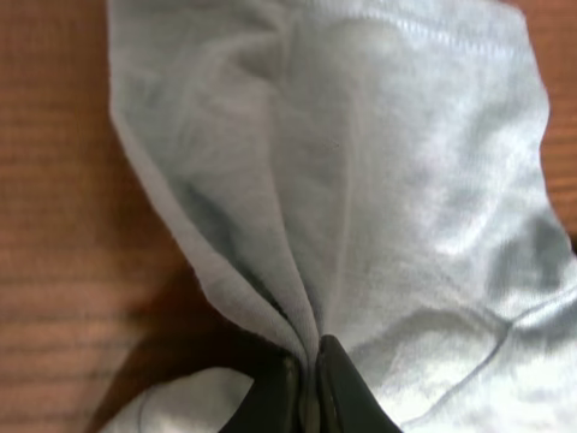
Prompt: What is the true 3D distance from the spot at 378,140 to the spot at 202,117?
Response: Approximately 6.5 centimetres

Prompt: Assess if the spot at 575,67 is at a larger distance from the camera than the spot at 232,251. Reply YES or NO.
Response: YES

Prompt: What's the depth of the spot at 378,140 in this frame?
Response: Approximately 14.8 centimetres

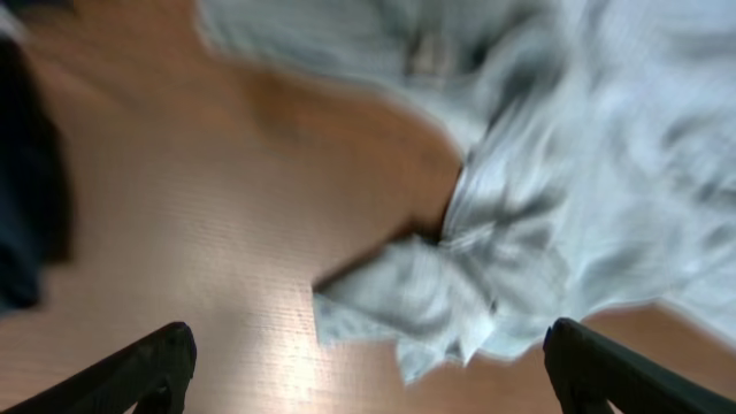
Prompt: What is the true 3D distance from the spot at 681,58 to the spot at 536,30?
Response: Approximately 10.4 centimetres

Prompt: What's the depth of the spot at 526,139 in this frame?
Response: Approximately 22.8 centimetres

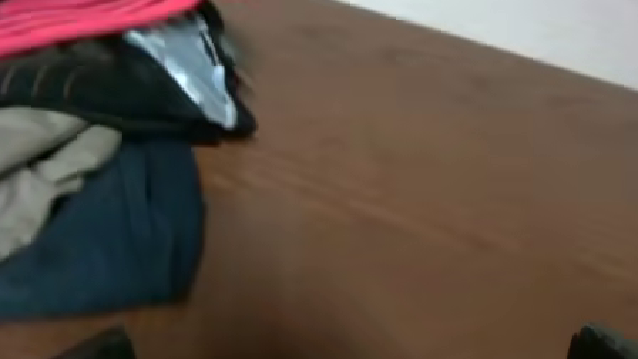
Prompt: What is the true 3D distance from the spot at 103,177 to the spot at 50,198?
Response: Approximately 2.7 centimetres

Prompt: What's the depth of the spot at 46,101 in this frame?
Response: Approximately 23.9 centimetres

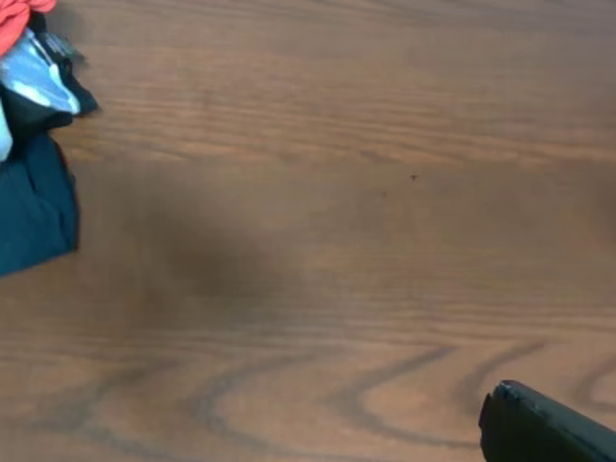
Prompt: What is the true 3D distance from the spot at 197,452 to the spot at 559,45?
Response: Approximately 60.1 centimetres

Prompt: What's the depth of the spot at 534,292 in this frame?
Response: Approximately 49.3 centimetres

